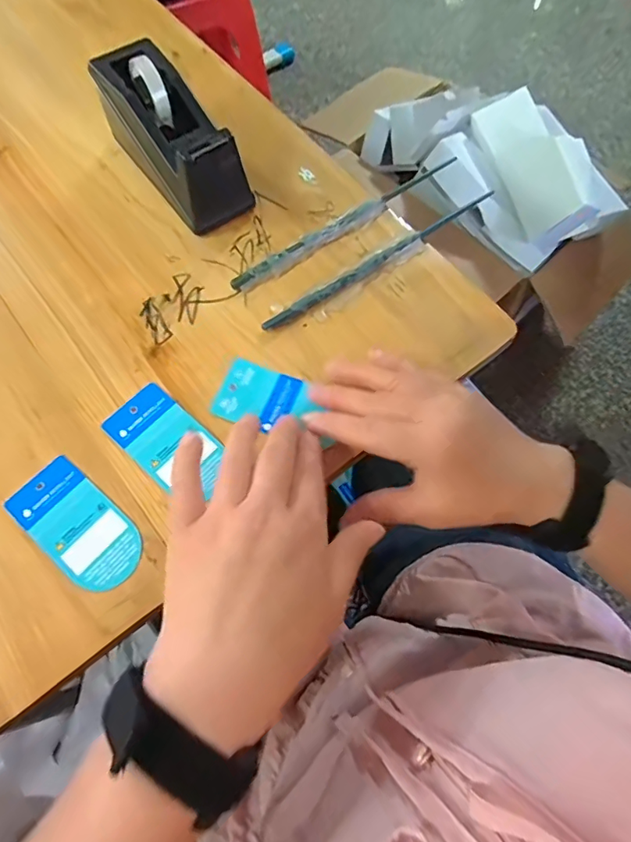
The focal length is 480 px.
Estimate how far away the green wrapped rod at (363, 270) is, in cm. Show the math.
Opposite edges: (264, 329), (492, 193)
True size ≈ 21.3 cm
Size in pixels = √((492 − 264)² + (329 − 193)²) = 265 px
Distance = focal length × true size / size in pixels = 480 × 21.3 / 265 = 38.6 cm
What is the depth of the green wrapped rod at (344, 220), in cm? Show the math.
Opposite edges: (232, 289), (456, 158)
True size ≈ 21.5 cm
Size in pixels = √((456 − 232)² + (289 − 158)²) = 259 px
Distance = focal length × true size / size in pixels = 480 × 21.5 / 259 = 39.8 cm
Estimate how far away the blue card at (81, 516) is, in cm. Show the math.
Opposite edges: (30, 479), (129, 578)
True size ≈ 8.9 cm
Size in pixels = √((129 − 30)² + (578 − 479)²) = 140 px
Distance = focal length × true size / size in pixels = 480 × 8.9 / 140 = 30.5 cm
